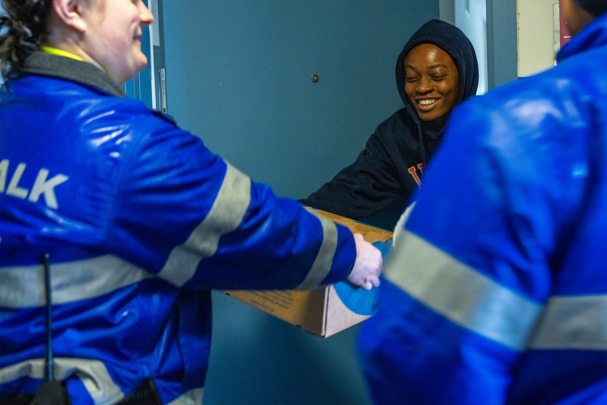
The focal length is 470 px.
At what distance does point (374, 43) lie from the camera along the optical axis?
1.70 meters

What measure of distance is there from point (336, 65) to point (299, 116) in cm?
23

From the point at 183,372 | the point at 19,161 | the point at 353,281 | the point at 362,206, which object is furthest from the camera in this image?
the point at 362,206

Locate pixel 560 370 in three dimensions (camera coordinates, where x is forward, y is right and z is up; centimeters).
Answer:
(40, 21, -14)

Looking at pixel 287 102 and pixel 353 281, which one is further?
pixel 287 102

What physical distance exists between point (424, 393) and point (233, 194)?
16.6 inches

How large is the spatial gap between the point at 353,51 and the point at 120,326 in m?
1.31

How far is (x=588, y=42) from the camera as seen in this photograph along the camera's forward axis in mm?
420

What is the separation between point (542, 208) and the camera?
363mm

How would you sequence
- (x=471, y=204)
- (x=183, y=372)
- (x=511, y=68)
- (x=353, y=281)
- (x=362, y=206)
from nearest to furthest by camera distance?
(x=471, y=204) < (x=183, y=372) < (x=353, y=281) < (x=511, y=68) < (x=362, y=206)

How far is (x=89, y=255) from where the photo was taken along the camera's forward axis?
661 mm

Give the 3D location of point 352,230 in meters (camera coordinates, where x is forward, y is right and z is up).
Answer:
(1.22, 0.13, -0.07)

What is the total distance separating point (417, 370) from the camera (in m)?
0.40

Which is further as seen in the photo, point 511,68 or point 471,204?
point 511,68

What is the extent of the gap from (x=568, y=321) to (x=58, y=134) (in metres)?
0.64

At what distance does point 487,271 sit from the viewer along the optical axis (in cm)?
38

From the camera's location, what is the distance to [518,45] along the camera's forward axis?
1150 mm

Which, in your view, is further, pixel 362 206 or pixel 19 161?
pixel 362 206

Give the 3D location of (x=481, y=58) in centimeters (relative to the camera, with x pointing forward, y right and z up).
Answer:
(173, 65, 53)

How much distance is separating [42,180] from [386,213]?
124cm

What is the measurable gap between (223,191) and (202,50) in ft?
3.28

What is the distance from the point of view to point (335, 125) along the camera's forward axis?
1.71 metres

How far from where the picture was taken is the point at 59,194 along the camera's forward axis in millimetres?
640
